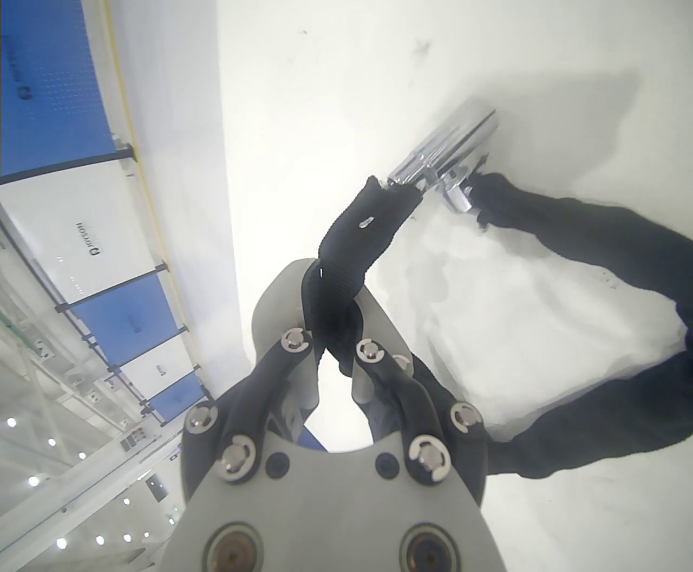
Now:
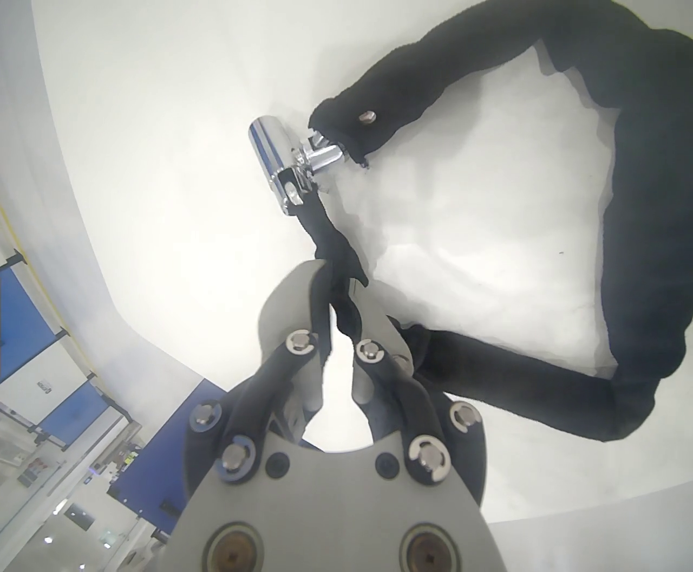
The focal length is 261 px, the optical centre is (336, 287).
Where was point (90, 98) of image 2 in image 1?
[262, 241]
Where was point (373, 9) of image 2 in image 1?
[453, 264]
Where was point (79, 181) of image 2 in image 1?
[243, 276]
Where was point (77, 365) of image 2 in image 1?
[188, 357]
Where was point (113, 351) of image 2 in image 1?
[217, 351]
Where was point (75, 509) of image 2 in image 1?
[155, 479]
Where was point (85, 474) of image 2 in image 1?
[173, 451]
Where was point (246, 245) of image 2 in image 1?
hidden
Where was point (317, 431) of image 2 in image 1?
hidden
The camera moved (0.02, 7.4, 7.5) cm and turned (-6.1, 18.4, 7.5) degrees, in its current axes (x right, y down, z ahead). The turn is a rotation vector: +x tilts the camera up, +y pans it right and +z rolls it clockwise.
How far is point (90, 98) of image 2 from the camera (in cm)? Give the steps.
Match in image 1: (262, 241)
Lens distortion: too large to triangulate
Depth by eye ≈ 17.1 cm
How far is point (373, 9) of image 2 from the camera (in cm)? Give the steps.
Match in image 1: (453, 264)
Lens distortion: too large to triangulate
Depth by eye ≈ 9.7 cm
